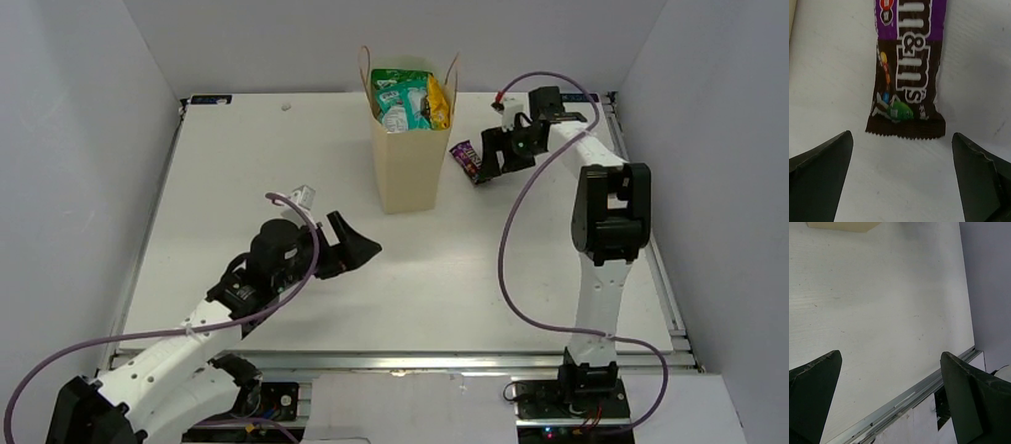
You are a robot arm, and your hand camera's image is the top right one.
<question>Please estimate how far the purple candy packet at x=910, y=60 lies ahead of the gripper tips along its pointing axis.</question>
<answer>The purple candy packet at x=910, y=60 is 35 mm ahead.</answer>
